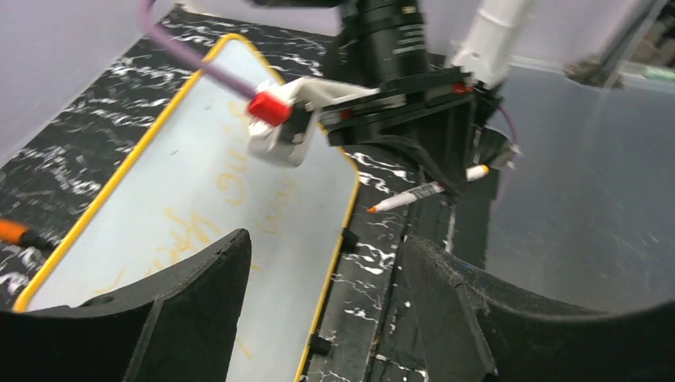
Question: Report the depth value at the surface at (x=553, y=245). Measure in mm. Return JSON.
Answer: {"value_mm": 504}

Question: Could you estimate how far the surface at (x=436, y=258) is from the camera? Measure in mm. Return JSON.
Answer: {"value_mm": 106}

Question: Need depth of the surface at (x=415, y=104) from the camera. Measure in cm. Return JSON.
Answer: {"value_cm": 22.6}

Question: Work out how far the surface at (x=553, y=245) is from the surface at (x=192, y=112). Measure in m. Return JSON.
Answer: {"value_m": 0.519}

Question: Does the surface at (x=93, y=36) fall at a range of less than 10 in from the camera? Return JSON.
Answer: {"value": false}

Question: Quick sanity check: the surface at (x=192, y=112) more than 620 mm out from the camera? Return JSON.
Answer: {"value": false}

